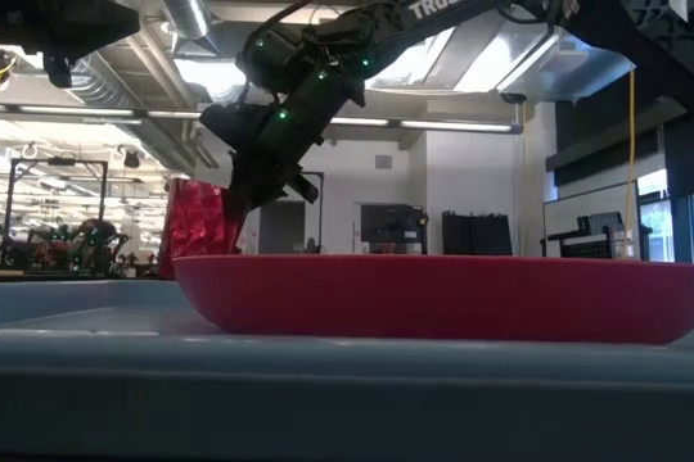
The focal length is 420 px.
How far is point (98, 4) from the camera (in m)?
0.396
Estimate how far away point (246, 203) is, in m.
0.486
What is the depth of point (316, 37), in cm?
45.3
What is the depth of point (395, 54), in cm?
48.3
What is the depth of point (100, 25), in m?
0.397
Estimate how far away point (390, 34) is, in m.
0.445
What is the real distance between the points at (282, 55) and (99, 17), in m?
0.184
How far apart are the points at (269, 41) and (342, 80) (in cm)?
9.9
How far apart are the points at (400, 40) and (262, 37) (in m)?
0.156
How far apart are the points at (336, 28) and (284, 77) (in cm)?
7.9
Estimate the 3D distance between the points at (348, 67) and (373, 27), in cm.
4.9
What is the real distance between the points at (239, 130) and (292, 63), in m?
0.129
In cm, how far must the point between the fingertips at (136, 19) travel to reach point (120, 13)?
2.0
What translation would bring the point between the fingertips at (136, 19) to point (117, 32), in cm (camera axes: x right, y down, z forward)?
-1.8, 1.5, -0.3
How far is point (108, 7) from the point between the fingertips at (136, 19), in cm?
2.9
